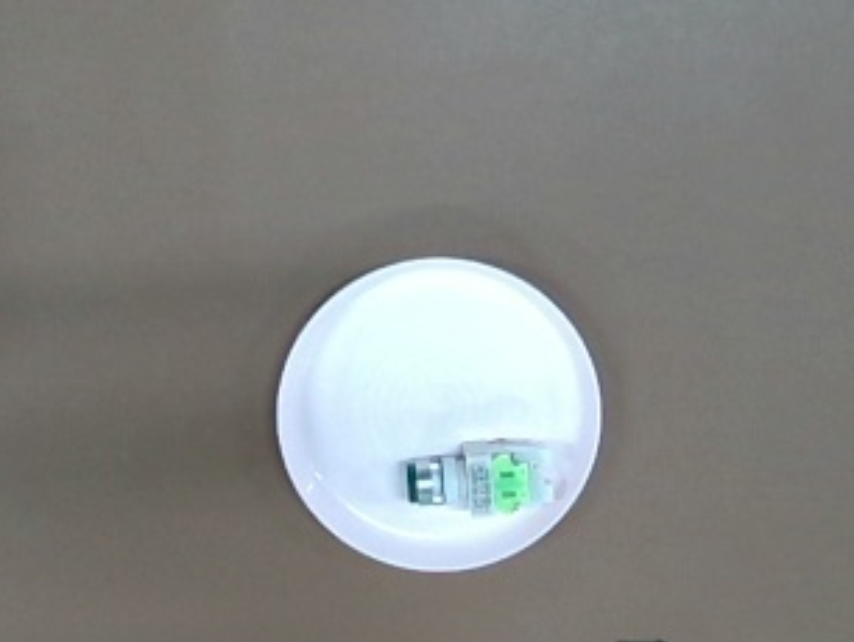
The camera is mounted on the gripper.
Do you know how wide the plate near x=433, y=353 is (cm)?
Best guess: 18.5cm.

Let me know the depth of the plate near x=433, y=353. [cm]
I'd estimate 62.0cm.

